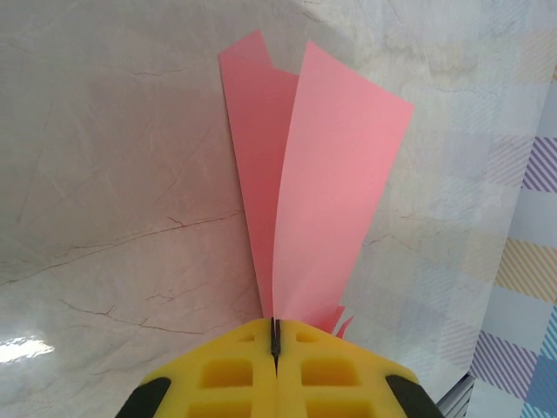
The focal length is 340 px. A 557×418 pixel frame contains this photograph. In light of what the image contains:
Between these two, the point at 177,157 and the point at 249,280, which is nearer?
the point at 177,157

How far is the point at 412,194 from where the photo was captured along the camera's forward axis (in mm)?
261

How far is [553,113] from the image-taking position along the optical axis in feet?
1.775

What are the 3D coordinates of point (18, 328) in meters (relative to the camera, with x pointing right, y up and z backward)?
(-0.074, -0.035, -0.099)

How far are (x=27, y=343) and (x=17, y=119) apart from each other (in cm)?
6.5

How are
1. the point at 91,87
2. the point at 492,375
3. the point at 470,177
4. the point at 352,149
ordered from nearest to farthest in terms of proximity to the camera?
1. the point at 91,87
2. the point at 352,149
3. the point at 470,177
4. the point at 492,375

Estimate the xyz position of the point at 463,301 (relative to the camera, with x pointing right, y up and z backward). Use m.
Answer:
(0.247, -0.119, -0.440)

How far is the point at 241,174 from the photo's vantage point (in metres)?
0.141

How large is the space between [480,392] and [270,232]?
66.6 centimetres

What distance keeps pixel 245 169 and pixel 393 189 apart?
135 millimetres

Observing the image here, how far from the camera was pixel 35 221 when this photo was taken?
96 millimetres

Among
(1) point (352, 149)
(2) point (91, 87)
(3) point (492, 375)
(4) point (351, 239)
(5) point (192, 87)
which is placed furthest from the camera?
(3) point (492, 375)

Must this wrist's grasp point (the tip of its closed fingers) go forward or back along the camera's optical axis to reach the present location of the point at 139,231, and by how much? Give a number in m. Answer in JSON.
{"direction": "forward", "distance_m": 0.025}

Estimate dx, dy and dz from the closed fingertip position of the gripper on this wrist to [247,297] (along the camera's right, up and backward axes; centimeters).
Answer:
(-1.3, -0.6, -6.9)

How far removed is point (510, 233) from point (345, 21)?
0.577 m

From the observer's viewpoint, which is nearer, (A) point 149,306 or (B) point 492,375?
(A) point 149,306

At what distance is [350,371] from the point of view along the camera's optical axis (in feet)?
0.224

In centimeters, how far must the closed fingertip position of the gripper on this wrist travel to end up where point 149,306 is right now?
5.8

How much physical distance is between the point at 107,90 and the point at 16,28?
24 mm

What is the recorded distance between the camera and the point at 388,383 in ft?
0.199

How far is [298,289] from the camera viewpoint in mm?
184

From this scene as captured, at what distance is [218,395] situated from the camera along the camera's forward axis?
2.30 inches

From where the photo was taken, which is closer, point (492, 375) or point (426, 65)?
point (426, 65)

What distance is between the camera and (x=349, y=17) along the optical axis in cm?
16.6

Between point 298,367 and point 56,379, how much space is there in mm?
89

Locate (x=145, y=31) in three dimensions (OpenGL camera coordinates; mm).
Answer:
(-39, 55, -104)

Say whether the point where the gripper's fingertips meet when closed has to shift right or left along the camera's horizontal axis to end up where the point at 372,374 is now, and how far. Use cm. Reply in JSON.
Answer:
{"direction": "right", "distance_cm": 1.8}
